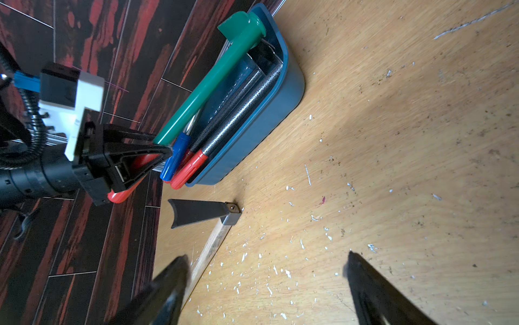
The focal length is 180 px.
Forward distance along the gripper's pointing direction, fingertips to the handle at pixel 181,177 in mm? Roughly is fine. -> 283 mm
Is the handle at pixel 181,177 on the gripper's right or left side? -> left
